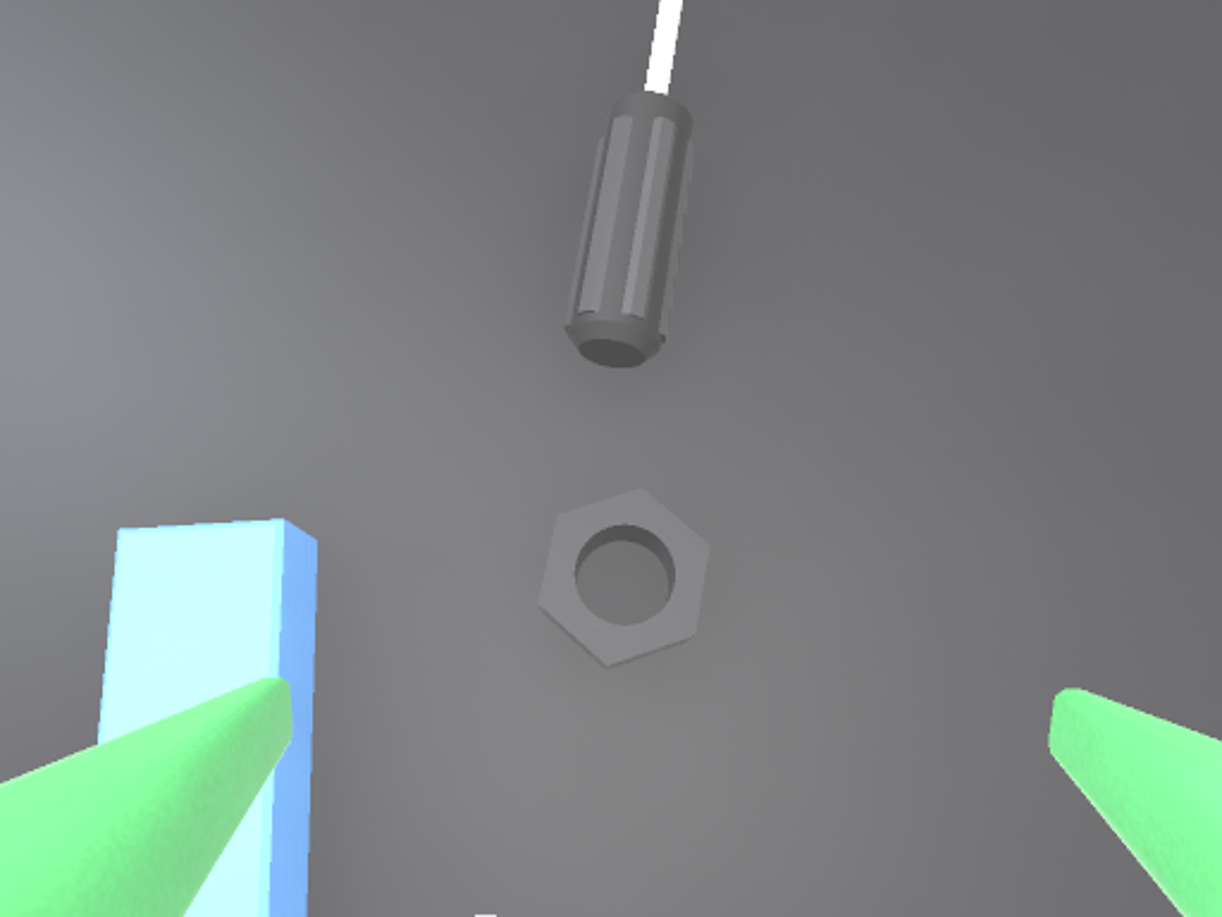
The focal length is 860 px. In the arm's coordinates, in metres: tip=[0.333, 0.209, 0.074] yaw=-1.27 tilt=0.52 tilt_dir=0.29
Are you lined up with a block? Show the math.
Block: at (211, 643)
Where the gripper would land: (644, 716)
Gap right in the image: about -0.083 m
Gap up in the image: about 0.012 m
Image right, in the arm's axes = (cos(yaw), sin(yaw)) = (cos(-1.27), sin(-1.27)) = (0.296, -0.955)
Image up, in the arm's axes = (-sin(yaw), cos(yaw)) = (0.955, 0.296)
Move = gap right * image right + gap up * image up = -0.083 * (0.296, -0.955) + 0.012 * (0.955, 0.296) = (-0.013, 0.083) m
Target = tip + move = (0.333, 0.209) + (-0.013, 0.083) = (0.320, 0.292) m
Distance to move = sqrt((-0.013)^2 + 0.083^2) = 0.084 m
Lined up (within 0.02 m)? 0.084 >= 0.02, so no
